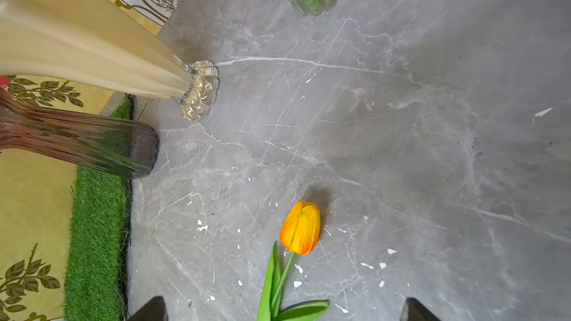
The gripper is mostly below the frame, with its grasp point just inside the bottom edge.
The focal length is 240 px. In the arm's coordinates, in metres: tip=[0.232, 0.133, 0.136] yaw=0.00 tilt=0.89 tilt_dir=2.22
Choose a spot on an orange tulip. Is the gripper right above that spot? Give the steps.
Orange tulip: at (299, 233)
Going straight down, the gripper lands at: (380, 266)
Error right in the picture: about -0.057 m
Error up in the picture: about 0.024 m
Picture right, in the arm's axes = (cos(yaw), sin(yaw)) = (cos(0.00), sin(0.00)) = (1.000, 0.000)
Picture up, in the arm's axes = (-sin(yaw), cos(yaw)) = (0.000, 1.000)
Move = error right * picture right + error up * picture up = -0.057 * (1.000, 0.000) + 0.024 * (0.000, 1.000) = (-0.057, 0.024) m
Goal = tip + move = (0.232, 0.133) + (-0.057, 0.024) = (0.175, 0.157) m
Length of the move = sqrt((-0.057)^2 + 0.024^2) = 0.062 m
Lined up (within 0.02 m)? 0.062 >= 0.02, so no
